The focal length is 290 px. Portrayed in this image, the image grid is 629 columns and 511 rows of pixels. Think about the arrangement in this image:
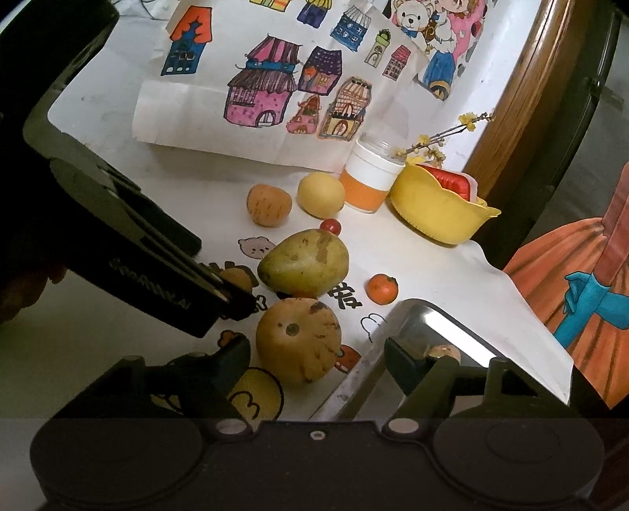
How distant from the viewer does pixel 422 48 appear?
354mm

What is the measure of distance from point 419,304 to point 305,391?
159 millimetres

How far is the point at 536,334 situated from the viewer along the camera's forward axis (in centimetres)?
38.1

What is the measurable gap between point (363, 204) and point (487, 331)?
257 millimetres

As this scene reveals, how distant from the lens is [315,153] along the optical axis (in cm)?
39.9

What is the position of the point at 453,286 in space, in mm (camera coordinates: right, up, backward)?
(189, -21, -378)

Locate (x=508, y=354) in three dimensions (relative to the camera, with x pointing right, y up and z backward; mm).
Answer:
(236, -103, -299)

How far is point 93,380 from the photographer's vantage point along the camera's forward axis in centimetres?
11.5

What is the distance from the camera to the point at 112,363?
0.13 metres

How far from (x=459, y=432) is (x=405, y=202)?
452 mm

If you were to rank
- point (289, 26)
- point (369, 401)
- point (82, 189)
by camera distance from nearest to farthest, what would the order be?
point (82, 189)
point (369, 401)
point (289, 26)

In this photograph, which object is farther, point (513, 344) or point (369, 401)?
point (513, 344)

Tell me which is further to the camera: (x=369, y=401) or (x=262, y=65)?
(x=262, y=65)

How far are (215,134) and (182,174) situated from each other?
0.199 ft

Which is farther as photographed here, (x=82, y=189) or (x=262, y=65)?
(x=262, y=65)

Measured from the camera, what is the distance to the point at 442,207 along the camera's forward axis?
1.359 feet

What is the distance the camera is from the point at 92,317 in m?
0.14

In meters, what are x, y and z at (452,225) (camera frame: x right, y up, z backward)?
(0.215, 0.074, -0.431)

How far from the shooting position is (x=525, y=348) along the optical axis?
32.8cm

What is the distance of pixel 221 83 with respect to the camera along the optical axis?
0.839 ft

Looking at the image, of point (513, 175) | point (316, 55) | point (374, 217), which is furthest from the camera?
point (513, 175)

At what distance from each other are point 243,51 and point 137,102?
0.12m

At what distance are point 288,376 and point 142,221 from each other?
0.352ft
